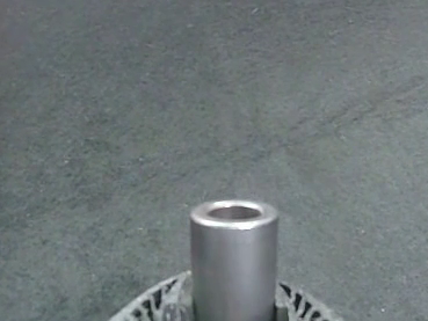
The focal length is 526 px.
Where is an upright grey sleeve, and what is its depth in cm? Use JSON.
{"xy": [233, 282], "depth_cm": 11.1}
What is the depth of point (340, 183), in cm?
21.3
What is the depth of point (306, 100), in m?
0.24
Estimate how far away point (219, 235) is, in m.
0.11
